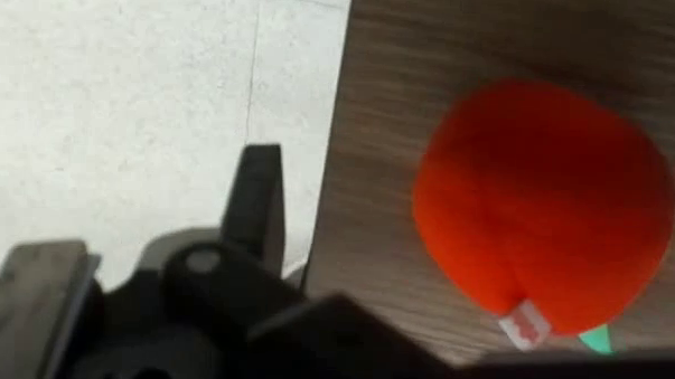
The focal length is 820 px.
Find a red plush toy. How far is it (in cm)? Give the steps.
Pixel: (542, 181)
Endpoints: (450, 111), (637, 294)
Span in the image = √((637 − 450)² + (294 − 111)²) = 262 px
Physical span ≈ 5.0 cm
Depth = focal length × physical span ÷ span in the image = 820 × 5.0 ÷ 262 = 15.6 cm
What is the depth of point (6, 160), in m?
1.010
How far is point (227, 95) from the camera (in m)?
0.923
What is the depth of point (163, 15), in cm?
89.7
